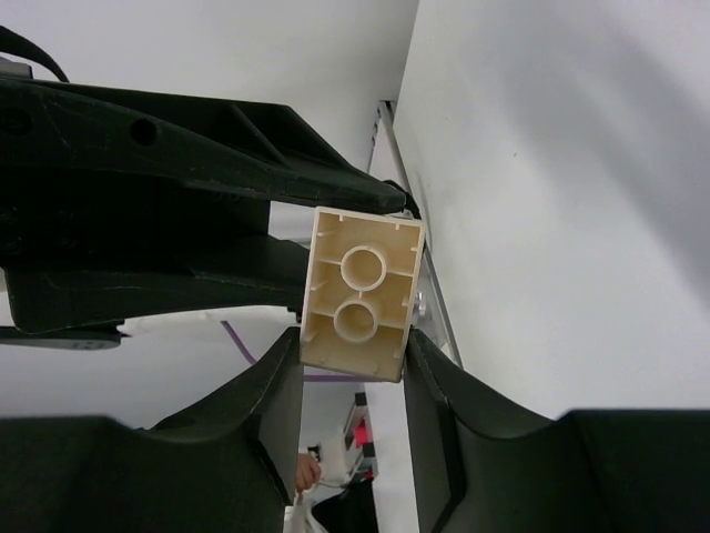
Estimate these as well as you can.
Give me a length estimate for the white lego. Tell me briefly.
Around 4.8cm long.
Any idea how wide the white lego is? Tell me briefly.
Close to 3.2cm.
